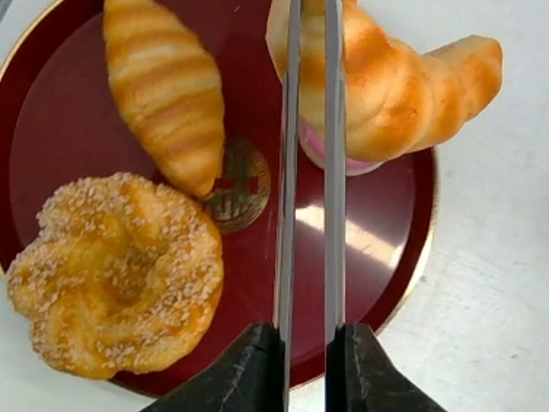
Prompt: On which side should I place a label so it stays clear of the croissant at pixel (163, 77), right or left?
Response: right

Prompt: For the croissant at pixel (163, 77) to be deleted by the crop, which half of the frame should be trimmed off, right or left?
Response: left

